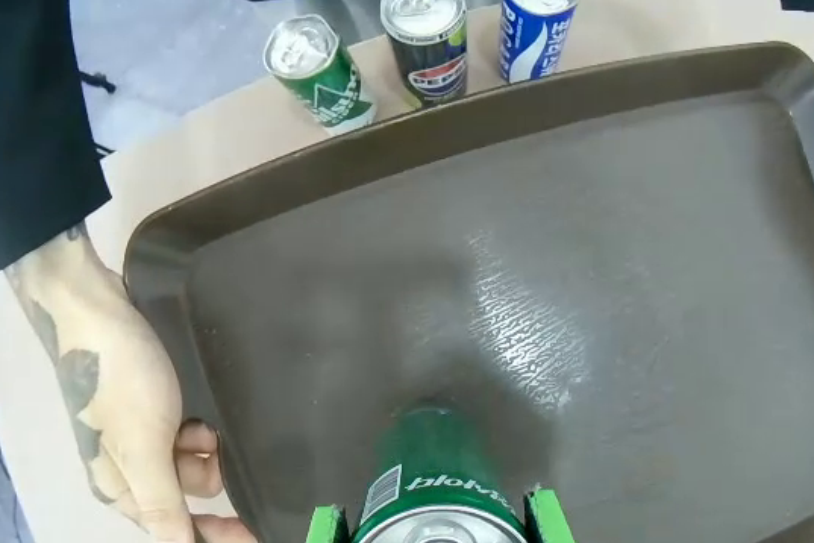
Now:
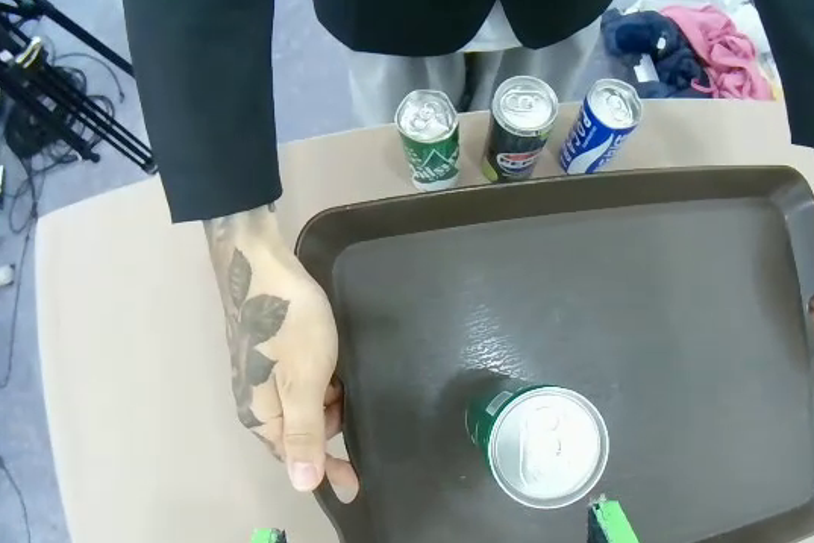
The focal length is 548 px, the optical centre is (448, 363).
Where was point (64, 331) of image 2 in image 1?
[1, 369]
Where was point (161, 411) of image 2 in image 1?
hidden
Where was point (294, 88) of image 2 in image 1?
[244, 54]
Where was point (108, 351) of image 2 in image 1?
[43, 382]
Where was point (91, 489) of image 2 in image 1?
[58, 528]
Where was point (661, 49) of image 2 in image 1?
out of view
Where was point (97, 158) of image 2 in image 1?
hidden
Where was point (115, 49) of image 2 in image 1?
hidden
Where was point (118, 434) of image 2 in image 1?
[70, 468]
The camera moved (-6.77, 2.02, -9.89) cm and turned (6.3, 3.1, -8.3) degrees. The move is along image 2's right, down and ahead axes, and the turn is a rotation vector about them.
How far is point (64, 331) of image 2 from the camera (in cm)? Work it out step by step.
Same point in image 1: (1, 369)
Lens distortion: too large to triangulate
Depth by eye ~ 54.0 cm
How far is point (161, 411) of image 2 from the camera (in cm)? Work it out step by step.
Same point in image 1: hidden, so can't triangulate
Depth by eye ~ 54.2 cm
